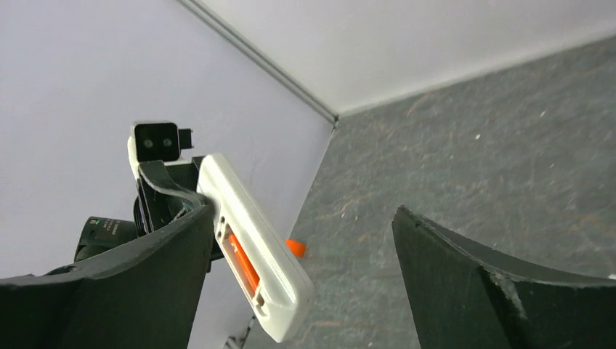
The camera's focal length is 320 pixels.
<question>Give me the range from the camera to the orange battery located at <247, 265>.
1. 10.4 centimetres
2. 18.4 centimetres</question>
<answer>2</answer>
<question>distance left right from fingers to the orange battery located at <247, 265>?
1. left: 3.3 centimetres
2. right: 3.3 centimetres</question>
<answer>1</answer>
